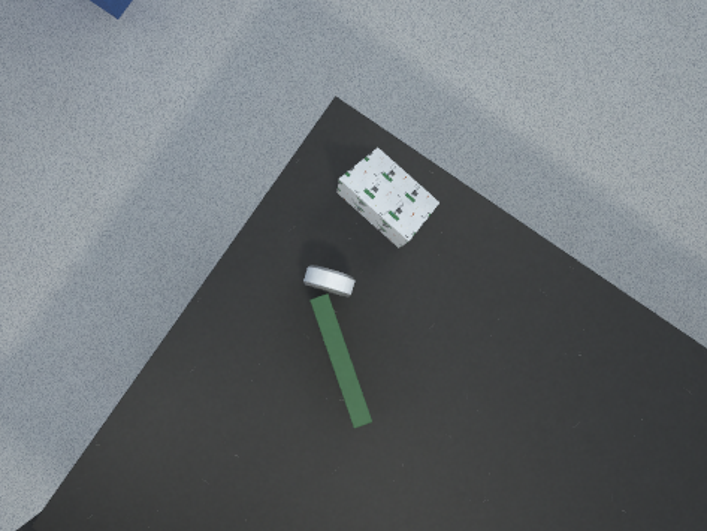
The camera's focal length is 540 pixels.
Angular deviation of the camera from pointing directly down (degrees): 6
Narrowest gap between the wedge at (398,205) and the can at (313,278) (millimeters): 99
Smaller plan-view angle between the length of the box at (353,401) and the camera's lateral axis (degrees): 71
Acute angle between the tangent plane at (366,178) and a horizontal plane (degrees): 44
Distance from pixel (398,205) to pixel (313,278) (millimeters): 191
